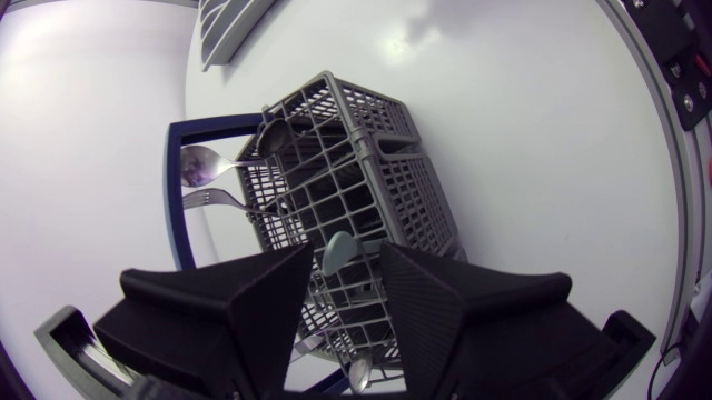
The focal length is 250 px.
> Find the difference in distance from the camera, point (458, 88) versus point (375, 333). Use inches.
Close to 2.2 in.
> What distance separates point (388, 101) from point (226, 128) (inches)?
It comes to 5.5 in.
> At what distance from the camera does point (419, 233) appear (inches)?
It's roughly 6.6 in from the lens.
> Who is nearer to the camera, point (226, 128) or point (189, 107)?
Closer: point (226, 128)
